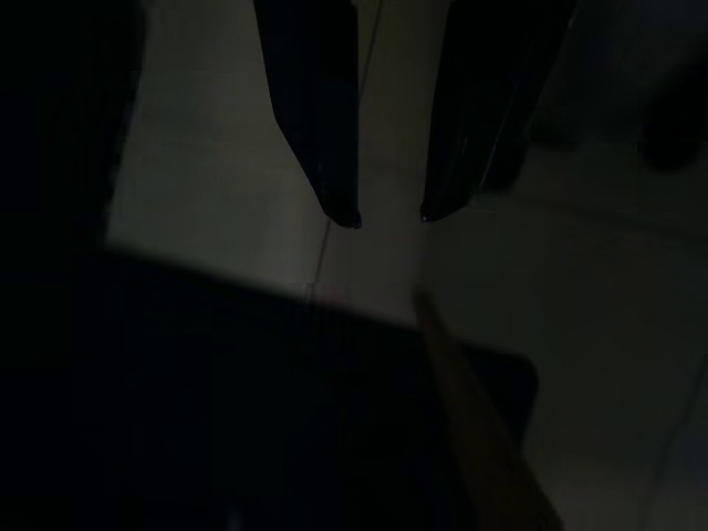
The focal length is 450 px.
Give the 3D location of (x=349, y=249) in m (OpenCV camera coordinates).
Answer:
(-0.009, -0.019, 0.722)

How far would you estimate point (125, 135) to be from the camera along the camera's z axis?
742mm

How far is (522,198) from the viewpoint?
0.687 metres

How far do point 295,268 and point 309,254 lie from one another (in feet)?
0.100

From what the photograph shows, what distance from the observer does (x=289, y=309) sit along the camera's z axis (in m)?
0.716

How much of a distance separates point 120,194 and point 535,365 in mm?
719

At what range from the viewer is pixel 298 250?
733 millimetres

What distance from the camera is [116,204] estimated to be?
72.8cm

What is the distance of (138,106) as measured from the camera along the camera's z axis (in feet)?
2.484

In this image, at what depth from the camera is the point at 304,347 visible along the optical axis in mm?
712

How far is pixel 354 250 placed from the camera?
2.365ft

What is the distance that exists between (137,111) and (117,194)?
147mm

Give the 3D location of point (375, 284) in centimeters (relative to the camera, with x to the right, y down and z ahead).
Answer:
(3.4, 3.8, 73.4)

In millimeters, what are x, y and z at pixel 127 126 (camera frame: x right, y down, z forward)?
(-377, -224, 744)

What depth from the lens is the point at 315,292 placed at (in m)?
0.727
